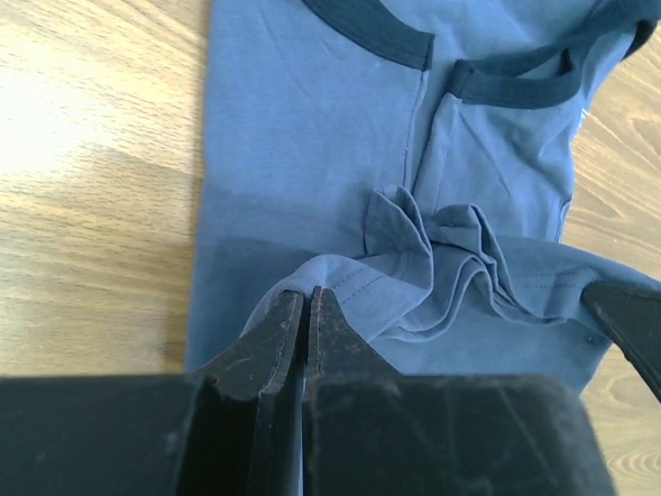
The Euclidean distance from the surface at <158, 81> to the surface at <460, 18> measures 17.1 cm.
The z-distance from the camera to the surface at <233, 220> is 20.5 cm.
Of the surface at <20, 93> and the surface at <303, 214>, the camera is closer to the surface at <20, 93>.
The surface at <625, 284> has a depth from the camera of 21.5 cm.
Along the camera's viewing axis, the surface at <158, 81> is 18.2 cm out.
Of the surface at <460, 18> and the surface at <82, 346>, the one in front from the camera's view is the surface at <82, 346>.
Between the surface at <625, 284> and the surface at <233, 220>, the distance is 19.3 cm.
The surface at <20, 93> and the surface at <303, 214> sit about 12.5 cm from each other.
